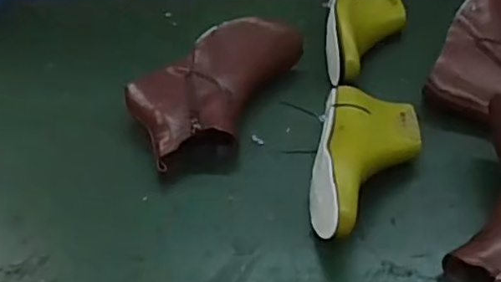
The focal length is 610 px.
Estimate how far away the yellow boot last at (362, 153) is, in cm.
67.0
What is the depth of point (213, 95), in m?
0.75
